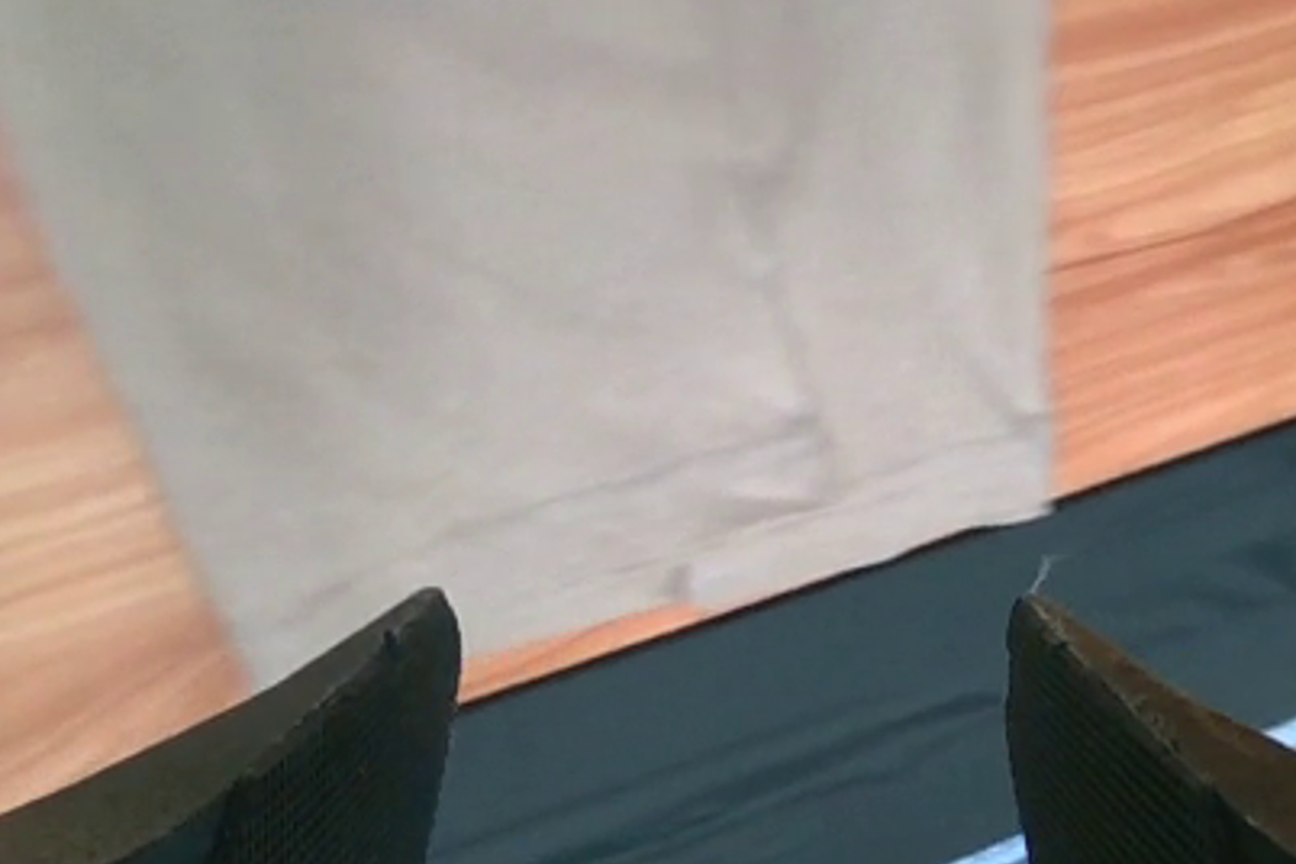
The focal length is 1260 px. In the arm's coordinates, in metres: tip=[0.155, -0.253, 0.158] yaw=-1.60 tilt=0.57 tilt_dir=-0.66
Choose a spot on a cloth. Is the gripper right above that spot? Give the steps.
Cloth: at (517, 82)
Spot straight below the gripper: (498, 301)
Offset right in the picture ≈ 0.007 m
Offset up in the picture ≈ 0.046 m
Picture right, in the arm's axes = (cos(yaw), sin(yaw)) = (cos(-1.60), sin(-1.60)) = (-0.029, -1.000)
Picture up, in the arm's axes = (-sin(yaw), cos(yaw)) = (1.000, -0.029)
Move = offset right × picture right + offset up × picture up = 0.007 × (-0.029, -1.000) + 0.046 × (1.000, -0.029) = (0.046, -0.008) m
New position = tip + move = (0.155, -0.253) + (0.046, -0.008) = (0.201, -0.261) m
Distance to move = √(0.046² + (-0.008)²) = 0.047 m
Lined up (within 0.02 m)? 0.047 ≥ 0.02, so no
